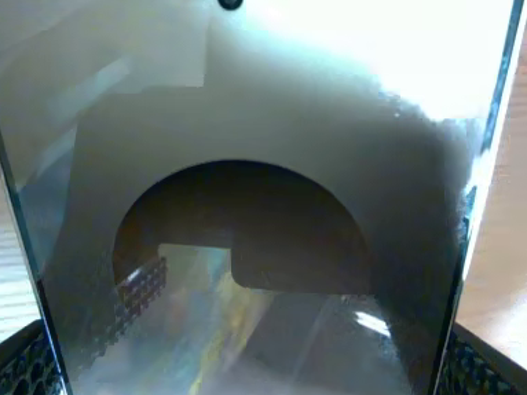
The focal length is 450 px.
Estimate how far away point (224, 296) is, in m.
0.087
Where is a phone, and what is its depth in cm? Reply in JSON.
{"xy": [244, 101], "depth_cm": 7.0}
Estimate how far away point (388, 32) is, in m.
0.064
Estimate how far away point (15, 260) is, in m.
0.162
